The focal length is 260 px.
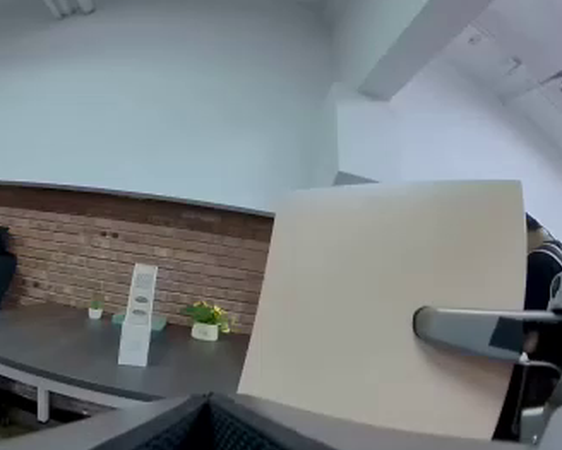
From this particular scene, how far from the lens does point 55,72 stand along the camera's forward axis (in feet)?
3.81

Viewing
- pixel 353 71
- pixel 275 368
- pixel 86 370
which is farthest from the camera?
pixel 353 71

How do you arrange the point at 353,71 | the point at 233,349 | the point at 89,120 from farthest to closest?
1. the point at 353,71
2. the point at 89,120
3. the point at 233,349

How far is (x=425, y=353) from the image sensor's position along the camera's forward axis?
186 millimetres

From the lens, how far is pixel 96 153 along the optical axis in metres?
1.16

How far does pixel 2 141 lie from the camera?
988 millimetres

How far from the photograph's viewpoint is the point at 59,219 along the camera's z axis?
1.14 meters

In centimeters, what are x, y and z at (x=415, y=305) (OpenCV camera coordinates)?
(11.3, 6.2, 20.4)

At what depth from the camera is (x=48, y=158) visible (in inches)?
42.04

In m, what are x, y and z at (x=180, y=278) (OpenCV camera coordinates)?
(-0.534, 0.281, 1.295)

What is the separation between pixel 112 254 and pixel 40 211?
553mm

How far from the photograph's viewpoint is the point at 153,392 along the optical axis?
1.565 feet

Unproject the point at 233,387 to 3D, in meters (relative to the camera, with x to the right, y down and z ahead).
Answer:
(-0.114, 0.453, 0.623)

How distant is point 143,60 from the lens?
1336 mm

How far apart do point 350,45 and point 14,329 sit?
2242mm

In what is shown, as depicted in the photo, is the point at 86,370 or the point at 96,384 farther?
the point at 86,370

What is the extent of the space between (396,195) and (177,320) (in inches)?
51.63

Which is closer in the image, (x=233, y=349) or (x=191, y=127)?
(x=233, y=349)

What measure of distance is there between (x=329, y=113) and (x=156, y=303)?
55.72 inches

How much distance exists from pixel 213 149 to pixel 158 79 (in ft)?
1.87

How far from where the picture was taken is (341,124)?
1344mm

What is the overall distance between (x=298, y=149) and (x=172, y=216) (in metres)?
0.80

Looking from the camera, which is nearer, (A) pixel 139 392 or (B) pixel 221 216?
(A) pixel 139 392
